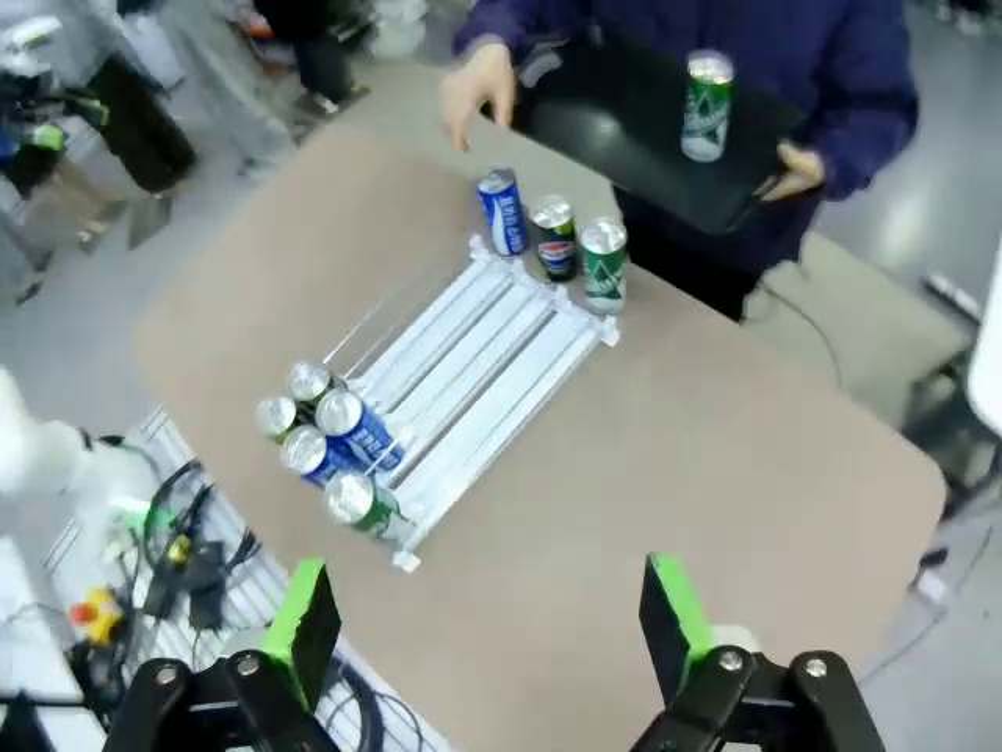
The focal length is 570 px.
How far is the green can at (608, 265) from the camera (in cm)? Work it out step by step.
Physical size ≈ 4.8 cm
Edges: (583, 265), (625, 265)
Apparent size = 625 − 583 = 42 px
Distance from the camera = focal length × physical size ÷ apparent size = 570 × 4.8 ÷ 42 = 65.1 cm
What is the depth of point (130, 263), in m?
2.402
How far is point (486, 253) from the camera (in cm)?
77.2
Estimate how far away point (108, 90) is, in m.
1.742
